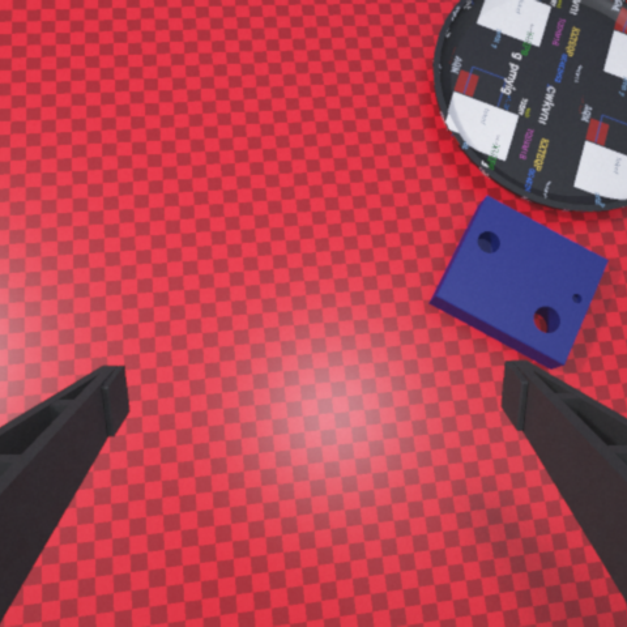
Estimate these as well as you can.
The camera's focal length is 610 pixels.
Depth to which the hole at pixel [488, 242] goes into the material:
1.1cm
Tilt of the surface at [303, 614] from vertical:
90°
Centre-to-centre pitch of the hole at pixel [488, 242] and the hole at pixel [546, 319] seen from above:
5.1cm
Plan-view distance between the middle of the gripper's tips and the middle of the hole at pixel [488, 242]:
14.3cm
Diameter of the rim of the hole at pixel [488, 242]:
1.3cm
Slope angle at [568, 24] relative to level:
0°
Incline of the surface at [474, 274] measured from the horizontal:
0°
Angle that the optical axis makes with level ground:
75°
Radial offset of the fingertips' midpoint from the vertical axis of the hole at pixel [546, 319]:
14.5cm
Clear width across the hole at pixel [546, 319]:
1.5cm
